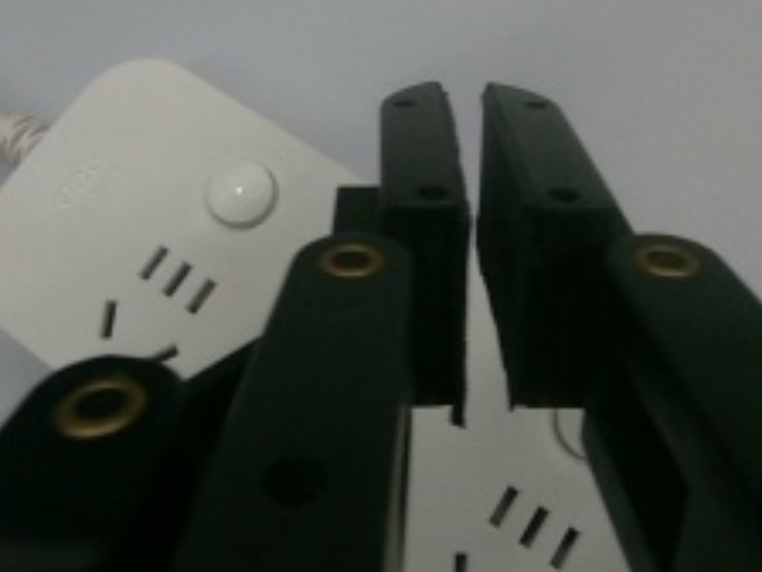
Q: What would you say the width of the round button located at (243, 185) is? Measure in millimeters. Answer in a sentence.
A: A gripper closing on the round button located at (243, 185) needs an opening of about 15 mm.
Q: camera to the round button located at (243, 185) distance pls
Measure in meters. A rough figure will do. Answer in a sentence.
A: From where the picture was taken, the round button located at (243, 185) is about 0.16 m away.
